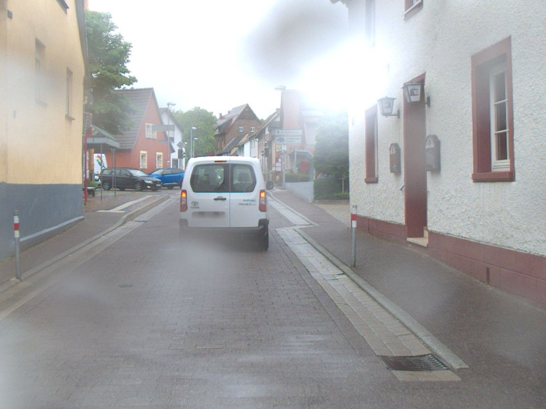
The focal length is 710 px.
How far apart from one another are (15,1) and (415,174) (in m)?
7.78

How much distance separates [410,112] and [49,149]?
7776 millimetres

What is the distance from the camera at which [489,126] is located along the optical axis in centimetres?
954

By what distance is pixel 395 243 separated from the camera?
13.8 m

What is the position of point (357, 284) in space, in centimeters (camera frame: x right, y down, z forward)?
(116, 105, 997)

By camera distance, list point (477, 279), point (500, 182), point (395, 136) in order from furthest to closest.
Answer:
point (395, 136), point (477, 279), point (500, 182)

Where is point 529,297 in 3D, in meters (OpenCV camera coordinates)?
(2.87, 0.99, 8.23)

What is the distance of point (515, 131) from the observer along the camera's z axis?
334 inches

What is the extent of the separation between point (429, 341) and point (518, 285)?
2.29 metres

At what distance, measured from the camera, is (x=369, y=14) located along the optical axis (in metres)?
16.4

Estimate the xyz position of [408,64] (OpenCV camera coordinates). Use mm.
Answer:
(2466, -2436, 13081)

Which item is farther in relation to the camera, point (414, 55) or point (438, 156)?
point (414, 55)

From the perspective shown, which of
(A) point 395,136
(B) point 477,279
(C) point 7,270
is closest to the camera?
(B) point 477,279

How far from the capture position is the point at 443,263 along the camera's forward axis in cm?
1091

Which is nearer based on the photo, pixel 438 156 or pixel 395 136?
pixel 438 156

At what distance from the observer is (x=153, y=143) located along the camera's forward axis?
6136 centimetres

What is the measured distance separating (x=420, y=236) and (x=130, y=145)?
1846 inches

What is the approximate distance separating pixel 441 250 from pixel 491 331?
454 cm

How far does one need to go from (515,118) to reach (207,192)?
21.2ft

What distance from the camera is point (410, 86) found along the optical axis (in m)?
11.3

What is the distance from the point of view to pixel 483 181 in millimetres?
9474

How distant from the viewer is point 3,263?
11.8 meters

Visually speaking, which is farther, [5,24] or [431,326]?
[5,24]
